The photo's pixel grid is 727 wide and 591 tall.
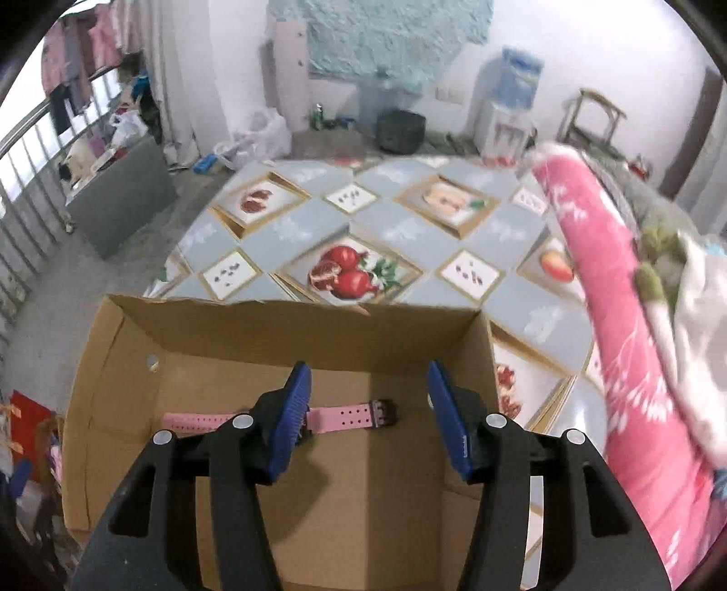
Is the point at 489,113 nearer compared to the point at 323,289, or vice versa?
the point at 323,289

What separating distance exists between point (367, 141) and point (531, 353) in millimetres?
1536

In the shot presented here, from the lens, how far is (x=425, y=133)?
1.521m

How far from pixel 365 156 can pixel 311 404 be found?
138.9cm

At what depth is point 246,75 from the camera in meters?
1.103

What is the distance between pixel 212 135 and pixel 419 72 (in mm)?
1230

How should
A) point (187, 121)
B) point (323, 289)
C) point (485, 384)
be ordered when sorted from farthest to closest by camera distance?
point (187, 121) → point (323, 289) → point (485, 384)

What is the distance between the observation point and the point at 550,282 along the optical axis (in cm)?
27.5

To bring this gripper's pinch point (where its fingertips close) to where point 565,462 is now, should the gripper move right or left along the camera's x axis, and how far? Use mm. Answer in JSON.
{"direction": "right", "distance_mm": 53}

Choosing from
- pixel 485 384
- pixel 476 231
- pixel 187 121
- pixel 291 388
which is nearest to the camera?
pixel 291 388

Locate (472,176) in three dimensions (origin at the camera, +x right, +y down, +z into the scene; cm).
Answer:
(17.5, -20.7, 41.5)

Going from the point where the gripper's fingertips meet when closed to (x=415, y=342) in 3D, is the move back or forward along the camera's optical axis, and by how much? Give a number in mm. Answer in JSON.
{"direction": "forward", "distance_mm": 46}

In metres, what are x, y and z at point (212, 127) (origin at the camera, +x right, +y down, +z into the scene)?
(-0.859, -0.950, 1.157)

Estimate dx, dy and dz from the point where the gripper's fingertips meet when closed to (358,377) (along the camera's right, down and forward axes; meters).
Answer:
(-0.009, 0.026, 0.092)

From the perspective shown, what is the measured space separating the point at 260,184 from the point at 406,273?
27.6 centimetres

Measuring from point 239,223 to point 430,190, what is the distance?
0.908 feet

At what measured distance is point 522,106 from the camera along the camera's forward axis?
3.503ft

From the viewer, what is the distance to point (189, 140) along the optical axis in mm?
1191

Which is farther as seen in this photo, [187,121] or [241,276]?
[187,121]

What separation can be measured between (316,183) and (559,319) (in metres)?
0.373

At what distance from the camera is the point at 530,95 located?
100.3 cm

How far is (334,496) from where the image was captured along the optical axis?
0.170 metres

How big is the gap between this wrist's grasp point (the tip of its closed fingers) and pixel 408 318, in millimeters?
41

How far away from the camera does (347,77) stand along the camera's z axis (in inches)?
50.65

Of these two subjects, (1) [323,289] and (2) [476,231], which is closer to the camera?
(1) [323,289]

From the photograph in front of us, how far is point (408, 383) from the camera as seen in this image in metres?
0.221

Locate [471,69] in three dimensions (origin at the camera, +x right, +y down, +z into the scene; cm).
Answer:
(59.3, -131.7, 111.4)
